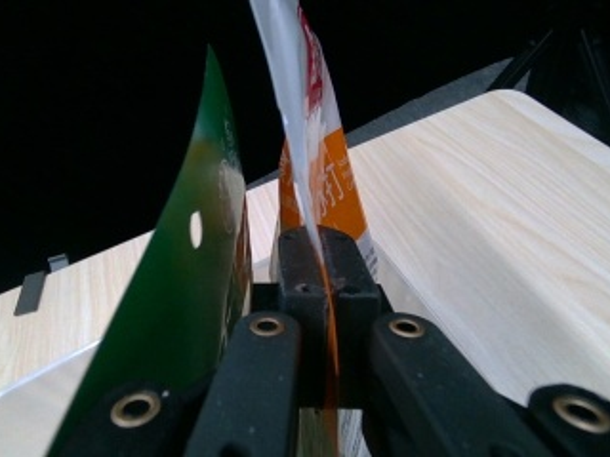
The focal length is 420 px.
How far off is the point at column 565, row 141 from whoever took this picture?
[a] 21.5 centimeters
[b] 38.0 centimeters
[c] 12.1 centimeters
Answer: b
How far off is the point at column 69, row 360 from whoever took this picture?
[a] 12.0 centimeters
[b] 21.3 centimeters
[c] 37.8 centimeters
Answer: b
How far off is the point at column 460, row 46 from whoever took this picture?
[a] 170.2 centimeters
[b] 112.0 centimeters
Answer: b
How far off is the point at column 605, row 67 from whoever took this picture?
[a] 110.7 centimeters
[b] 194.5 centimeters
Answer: a
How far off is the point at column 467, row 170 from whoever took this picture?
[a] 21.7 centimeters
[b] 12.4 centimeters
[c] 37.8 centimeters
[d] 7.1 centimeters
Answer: c
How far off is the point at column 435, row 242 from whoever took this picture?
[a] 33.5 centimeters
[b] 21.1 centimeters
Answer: a
